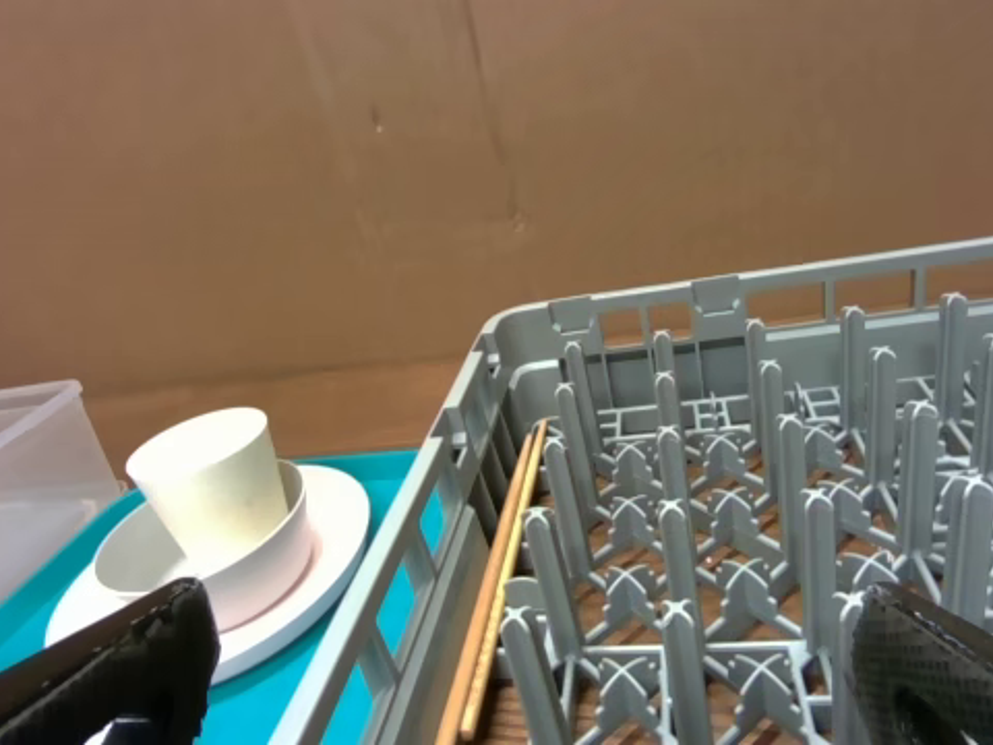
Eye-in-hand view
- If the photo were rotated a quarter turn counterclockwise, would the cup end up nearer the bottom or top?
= bottom
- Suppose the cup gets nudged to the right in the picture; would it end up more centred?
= yes
